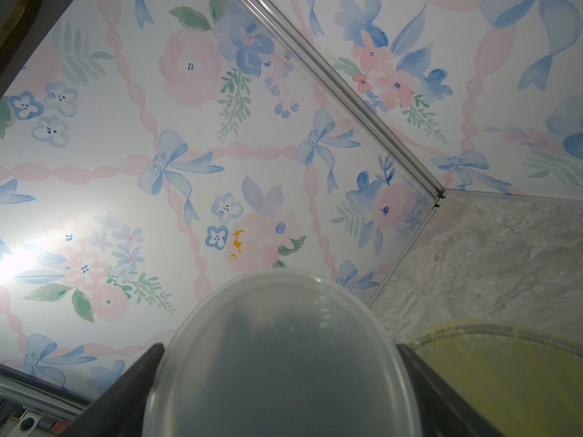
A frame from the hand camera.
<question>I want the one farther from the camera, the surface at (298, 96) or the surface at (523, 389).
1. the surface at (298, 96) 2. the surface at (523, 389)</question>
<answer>1.</answer>
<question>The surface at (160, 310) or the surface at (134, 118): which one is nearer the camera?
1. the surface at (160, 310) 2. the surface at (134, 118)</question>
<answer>2.</answer>
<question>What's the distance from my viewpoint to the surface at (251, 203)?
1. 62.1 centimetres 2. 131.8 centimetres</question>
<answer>1.</answer>
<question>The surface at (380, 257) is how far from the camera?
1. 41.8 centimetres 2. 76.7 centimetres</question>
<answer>2.</answer>
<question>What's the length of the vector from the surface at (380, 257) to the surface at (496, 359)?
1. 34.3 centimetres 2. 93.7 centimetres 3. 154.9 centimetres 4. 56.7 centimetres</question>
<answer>4.</answer>
